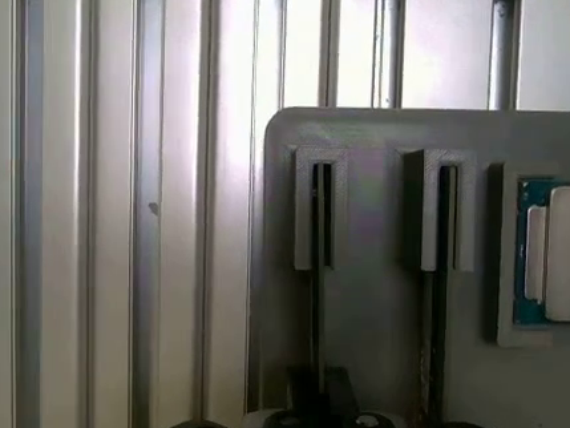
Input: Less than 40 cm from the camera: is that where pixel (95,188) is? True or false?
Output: True
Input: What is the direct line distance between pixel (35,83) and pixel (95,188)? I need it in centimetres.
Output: 4.1 cm
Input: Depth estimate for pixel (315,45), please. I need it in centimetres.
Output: 17.8 cm
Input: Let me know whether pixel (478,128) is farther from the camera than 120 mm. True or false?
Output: True
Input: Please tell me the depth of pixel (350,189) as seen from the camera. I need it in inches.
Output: 6.7 in
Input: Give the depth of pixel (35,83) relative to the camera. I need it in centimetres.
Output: 17.8 cm
